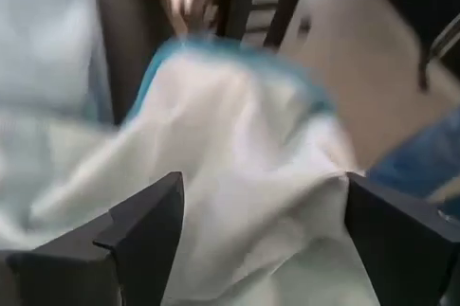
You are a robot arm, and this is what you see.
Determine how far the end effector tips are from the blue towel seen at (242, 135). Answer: 2.1 centimeters
